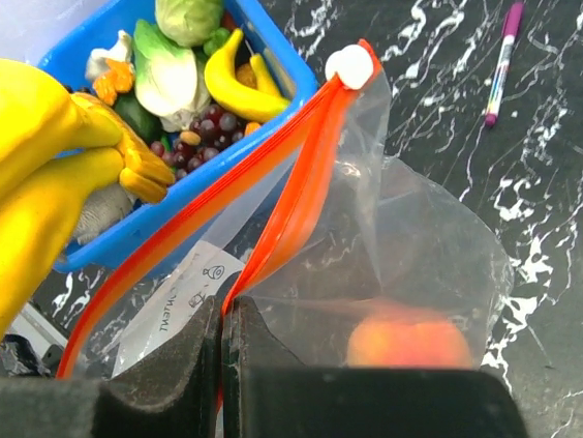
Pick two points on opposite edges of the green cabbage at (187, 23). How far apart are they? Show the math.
Physical size ≈ 7.7 cm
Endpoints: (157, 23), (220, 23)
Size in the image = 220 - 157 = 63 px
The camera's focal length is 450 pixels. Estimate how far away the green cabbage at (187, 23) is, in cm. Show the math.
Distance from the camera = focal length * physical size / size in the image = 450 * 7.7 / 63 = 55.0 cm
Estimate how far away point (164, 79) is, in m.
0.53
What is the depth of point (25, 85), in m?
0.12
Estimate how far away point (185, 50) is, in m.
0.56
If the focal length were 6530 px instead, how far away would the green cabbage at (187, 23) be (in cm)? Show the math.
Distance from the camera = focal length * physical size / size in the image = 6530 * 7.7 / 63 = 798.1 cm
